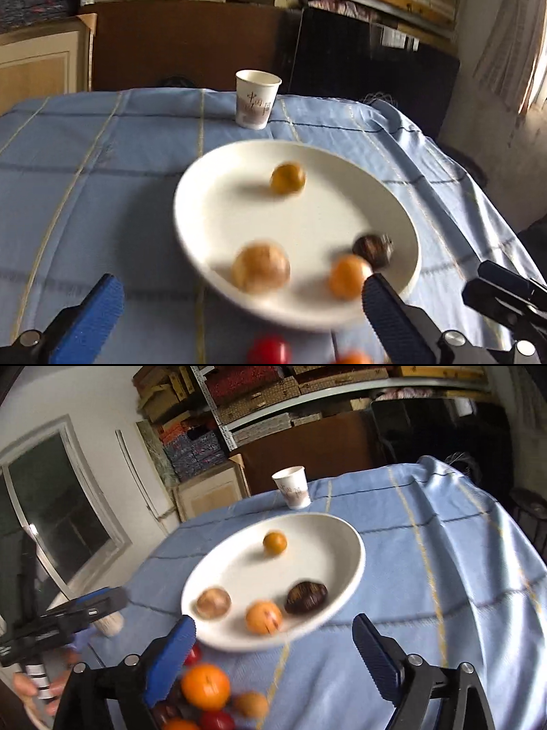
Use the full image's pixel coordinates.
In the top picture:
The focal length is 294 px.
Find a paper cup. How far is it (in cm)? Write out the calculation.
Pixel: (257, 105)
Edges: (236, 99), (275, 99)
Span in pixels = 275 - 236 = 39 px
Actual span: about 6.1 cm
Distance from the camera = focal length * actual span / span in pixels = 294 * 6.1 / 39 = 46.0 cm
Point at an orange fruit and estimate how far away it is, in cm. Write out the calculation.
Pixel: (287, 179)
Edges: (270, 178), (305, 178)
Span in pixels = 305 - 270 = 35 px
Actual span: about 4.1 cm
Distance from the camera = focal length * actual span / span in pixels = 294 * 4.1 / 35 = 34.4 cm
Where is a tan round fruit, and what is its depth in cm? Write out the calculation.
Pixel: (261, 268)
Edges: (230, 267), (289, 267)
Span in pixels = 289 - 230 = 59 px
Actual span: about 4.7 cm
Distance from the camera = focal length * actual span / span in pixels = 294 * 4.7 / 59 = 23.4 cm
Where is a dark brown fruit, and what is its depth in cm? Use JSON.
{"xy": [373, 249], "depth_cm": 26.2}
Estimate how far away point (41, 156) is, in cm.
34.1
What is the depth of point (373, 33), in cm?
107.8
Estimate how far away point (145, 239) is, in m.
0.272
